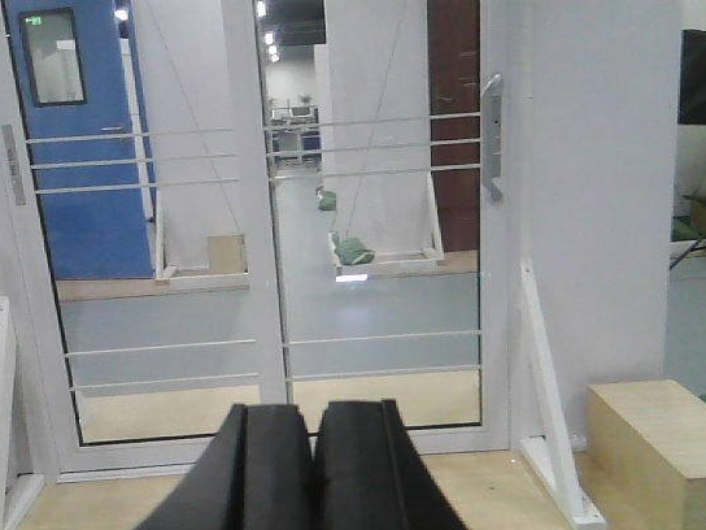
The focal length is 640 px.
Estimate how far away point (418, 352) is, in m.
1.842
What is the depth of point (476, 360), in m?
1.848
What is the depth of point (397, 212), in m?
1.753
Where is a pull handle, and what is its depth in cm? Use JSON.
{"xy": [491, 94], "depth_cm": 164.9}
